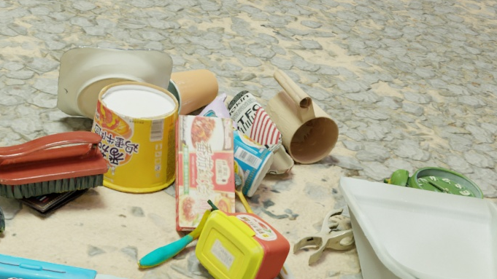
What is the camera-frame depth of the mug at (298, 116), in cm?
104.6
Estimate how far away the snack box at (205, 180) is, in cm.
87.3
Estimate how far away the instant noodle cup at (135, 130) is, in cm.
93.0
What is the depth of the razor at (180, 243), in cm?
81.7
